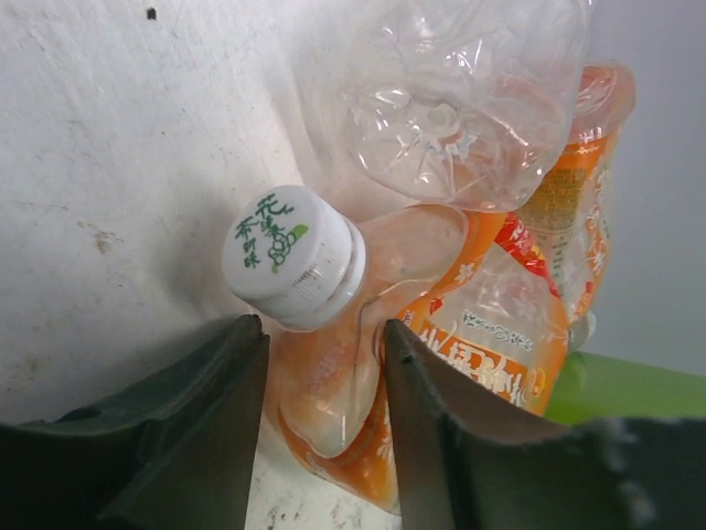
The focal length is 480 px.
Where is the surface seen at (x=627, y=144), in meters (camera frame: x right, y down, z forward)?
(0.256, -0.113, 0.453)

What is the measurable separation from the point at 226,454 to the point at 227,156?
0.080 m

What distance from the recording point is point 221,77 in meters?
0.127

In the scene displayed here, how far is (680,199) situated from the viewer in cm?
45.9

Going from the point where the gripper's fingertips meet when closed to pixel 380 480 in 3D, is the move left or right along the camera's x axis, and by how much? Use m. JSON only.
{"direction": "right", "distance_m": 0.018}

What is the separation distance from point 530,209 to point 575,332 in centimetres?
20.2

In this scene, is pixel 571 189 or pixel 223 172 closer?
pixel 223 172

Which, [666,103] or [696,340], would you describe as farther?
[696,340]

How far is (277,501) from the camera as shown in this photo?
17.9 cm

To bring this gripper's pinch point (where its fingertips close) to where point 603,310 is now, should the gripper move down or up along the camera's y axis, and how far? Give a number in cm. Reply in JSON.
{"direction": "down", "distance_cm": 3.6}

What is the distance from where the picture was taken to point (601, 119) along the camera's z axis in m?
0.222

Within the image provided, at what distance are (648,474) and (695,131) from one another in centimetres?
49.2

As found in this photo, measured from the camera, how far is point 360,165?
5.67 inches

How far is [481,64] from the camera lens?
0.141 m

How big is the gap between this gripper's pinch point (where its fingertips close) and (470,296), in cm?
6.2

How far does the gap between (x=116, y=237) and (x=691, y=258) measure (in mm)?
547

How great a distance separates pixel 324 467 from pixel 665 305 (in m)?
0.529

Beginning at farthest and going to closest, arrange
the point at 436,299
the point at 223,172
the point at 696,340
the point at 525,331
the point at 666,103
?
the point at 696,340 → the point at 666,103 → the point at 525,331 → the point at 436,299 → the point at 223,172

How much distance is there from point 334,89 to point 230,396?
0.114 metres

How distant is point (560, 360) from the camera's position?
23.4 centimetres

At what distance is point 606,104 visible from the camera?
0.748ft

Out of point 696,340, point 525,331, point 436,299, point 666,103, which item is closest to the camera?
point 436,299

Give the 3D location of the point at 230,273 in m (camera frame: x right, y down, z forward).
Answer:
(-0.028, 0.002, 0.108)

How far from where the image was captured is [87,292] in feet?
0.348

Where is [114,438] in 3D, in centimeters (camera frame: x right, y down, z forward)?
(-2.6, 1.9, 5.0)

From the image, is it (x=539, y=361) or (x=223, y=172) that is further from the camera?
(x=539, y=361)

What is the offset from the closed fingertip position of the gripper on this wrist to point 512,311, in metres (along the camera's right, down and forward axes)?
(0.076, 0.001, 0.050)
